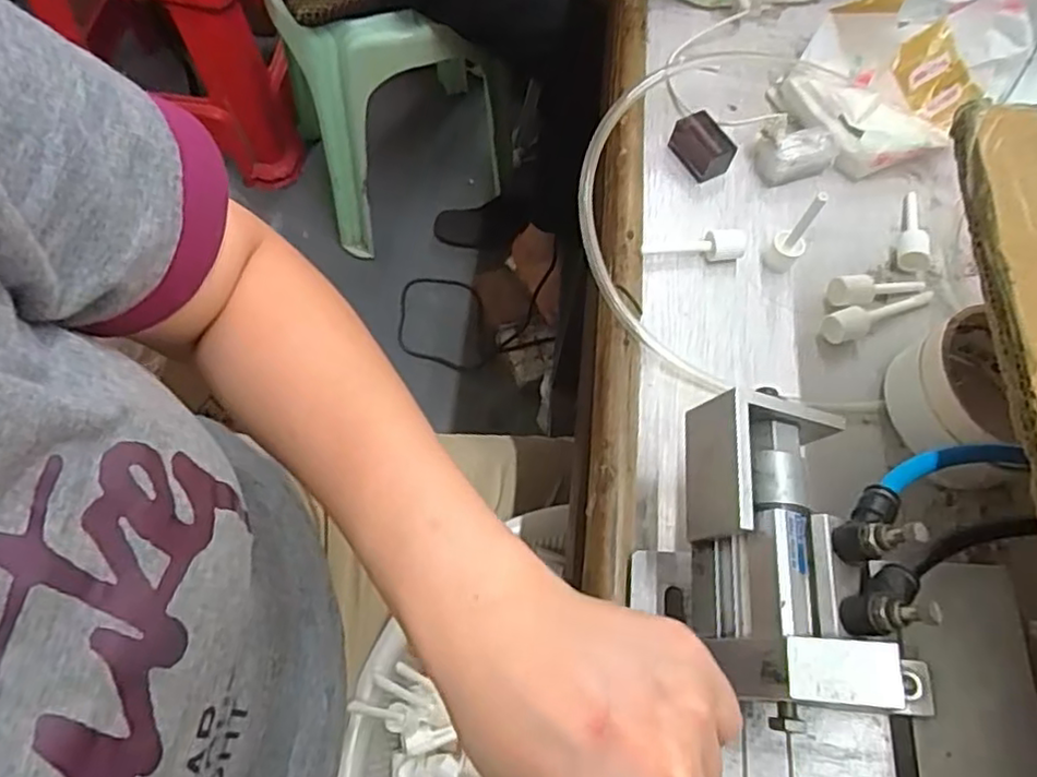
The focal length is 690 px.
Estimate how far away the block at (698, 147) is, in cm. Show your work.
Edge pixels: (677, 120), (725, 173)
Physical size ≈ 4.8 cm
Apparent size = √((725 − 677)² + (173 − 120)²) = 72 px
Depth = focal length × physical size ÷ apparent size = 690 × 4.8 ÷ 72 = 46.0 cm
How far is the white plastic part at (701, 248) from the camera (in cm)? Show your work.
Edge pixels: (643, 248), (746, 248)
Physical size ≈ 6.4 cm
Apparent size = 746 − 643 = 103 px
Depth = focal length × physical size ÷ apparent size = 690 × 6.4 ÷ 103 = 42.9 cm
